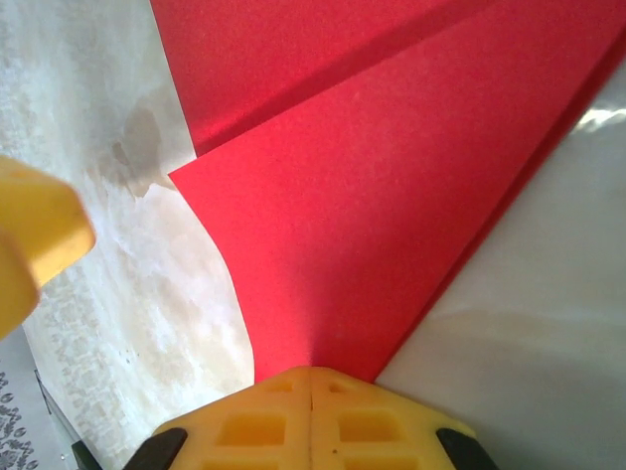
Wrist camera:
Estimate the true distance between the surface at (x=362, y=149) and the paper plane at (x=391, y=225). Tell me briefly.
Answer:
Close to 1.3 cm.
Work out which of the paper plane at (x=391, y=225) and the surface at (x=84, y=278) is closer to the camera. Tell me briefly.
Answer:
The paper plane at (x=391, y=225) is in front.
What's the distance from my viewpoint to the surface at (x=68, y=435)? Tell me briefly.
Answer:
It's 48.5 cm away.
